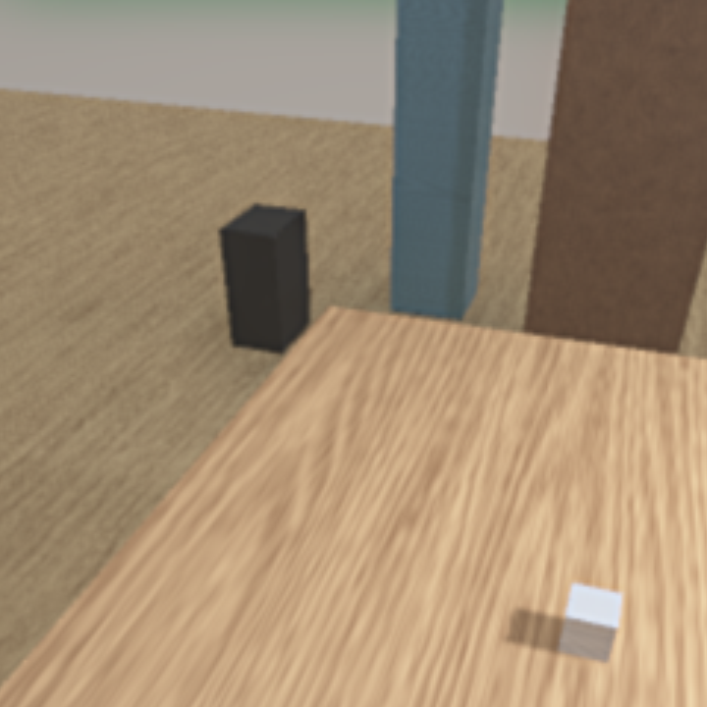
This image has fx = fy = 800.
How far into the scene is the cube at (590, 623), counting from the camera?
A. 77.1cm B. 36.8cm
B
How far from the camera would you say the point at (410, 546) is?
A. 30.6cm B. 46.0cm C. 20.4cm D. 13.6cm
B
Give me the depth of the point at (210, 493).
A. 80.9cm B. 50.9cm
B
What's the distance to the point at (25, 357) from the camera position?
A. 227.6cm B. 130.4cm
A
Guess how far the point at (142, 275) is from the lens.
A. 280.9cm B. 570.9cm
A
Give me the range from the camera to the point at (319, 275).
A. 133.5cm B. 91.9cm C. 281.9cm D. 194.0cm
C
How far are the point at (623, 623) and the cube at (590, 623) from each other?
A. 2.6cm B. 4.4cm
B
Is the point at (623, 623) more than 30cm from where the picture was taken?
A. Yes B. No
A
